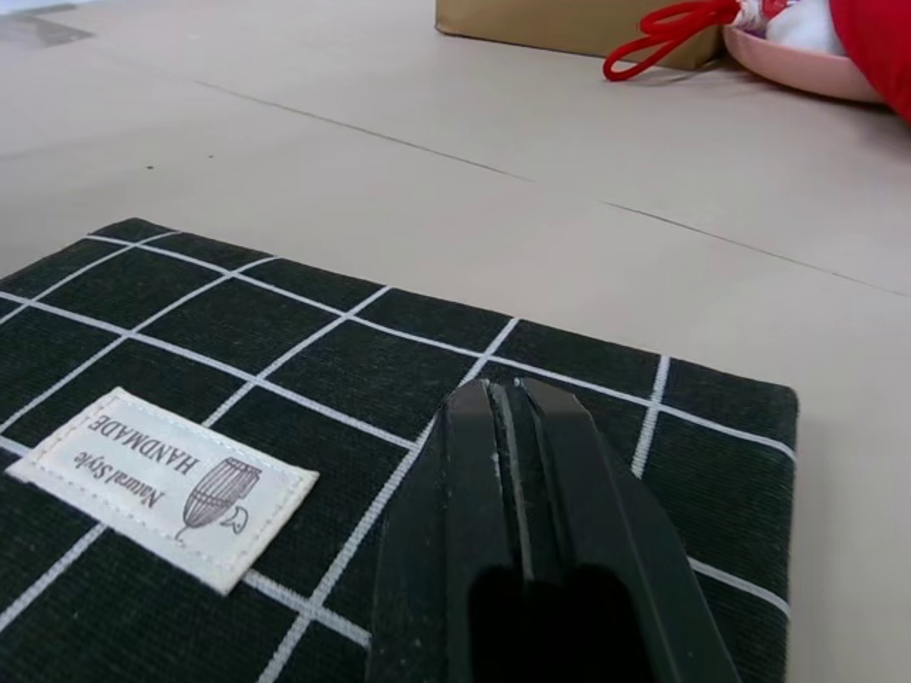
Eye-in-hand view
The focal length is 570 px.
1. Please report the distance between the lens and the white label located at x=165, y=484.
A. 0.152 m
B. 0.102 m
B. 0.102 m
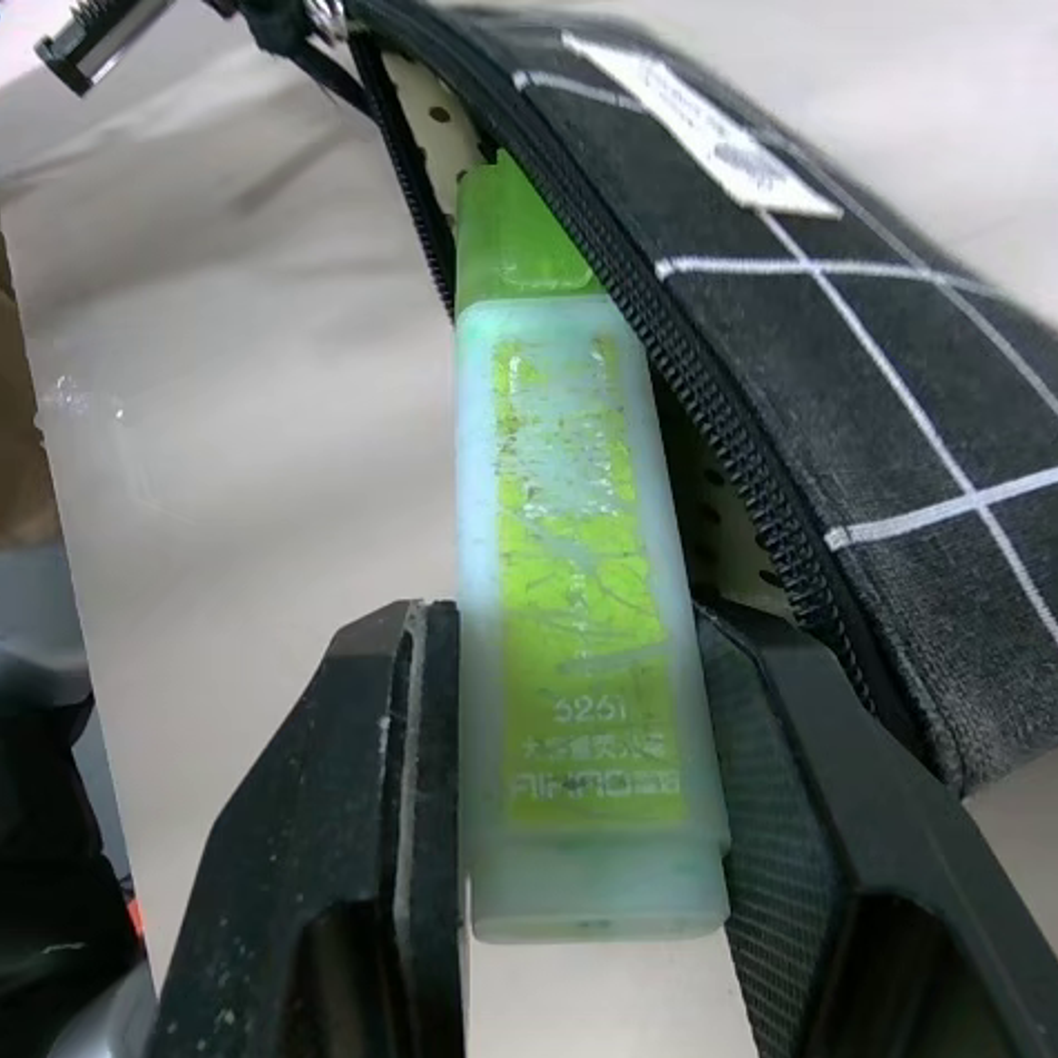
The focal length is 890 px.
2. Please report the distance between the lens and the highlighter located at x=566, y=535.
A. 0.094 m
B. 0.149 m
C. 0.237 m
A. 0.094 m
